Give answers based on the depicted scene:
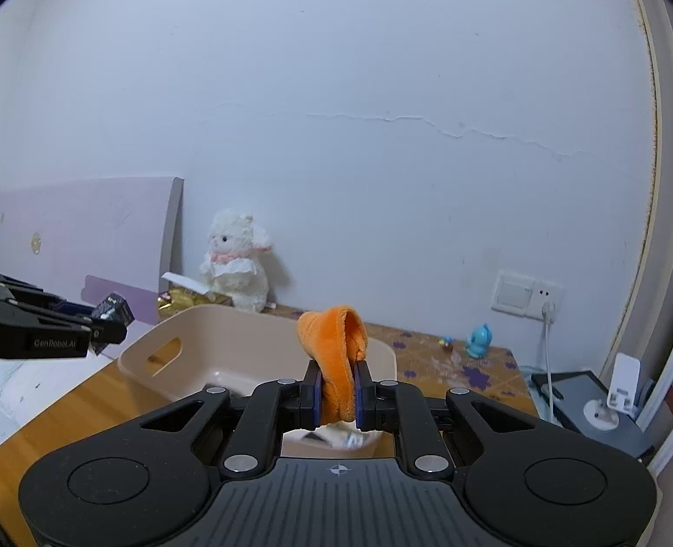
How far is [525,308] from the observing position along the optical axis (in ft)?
2.122

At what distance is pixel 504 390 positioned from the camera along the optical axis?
1.683ft

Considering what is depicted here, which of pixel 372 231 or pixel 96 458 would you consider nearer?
pixel 96 458

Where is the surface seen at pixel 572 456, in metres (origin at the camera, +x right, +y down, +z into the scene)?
(0.051, 0.038, 0.047)

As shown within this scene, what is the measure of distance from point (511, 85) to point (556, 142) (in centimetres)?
15.7

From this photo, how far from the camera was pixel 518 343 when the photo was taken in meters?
0.673

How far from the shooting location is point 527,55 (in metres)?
0.505

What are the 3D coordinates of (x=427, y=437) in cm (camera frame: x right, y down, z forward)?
(2.1, 3.7, 6.5)

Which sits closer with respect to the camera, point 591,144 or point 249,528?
point 249,528

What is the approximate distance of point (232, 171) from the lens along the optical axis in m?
0.722

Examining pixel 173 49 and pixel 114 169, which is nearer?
pixel 173 49

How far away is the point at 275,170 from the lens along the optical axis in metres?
0.701

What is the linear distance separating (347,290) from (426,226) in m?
0.228

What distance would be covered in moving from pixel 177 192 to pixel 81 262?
0.443m

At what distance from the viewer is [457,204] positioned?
63.6 centimetres

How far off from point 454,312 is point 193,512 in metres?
0.717

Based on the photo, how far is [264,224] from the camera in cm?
74.0

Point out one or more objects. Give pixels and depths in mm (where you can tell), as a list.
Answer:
- tablet (571,396): 536 mm
- dark box (113,311): 214 mm
- orange plush cloth (336,350)
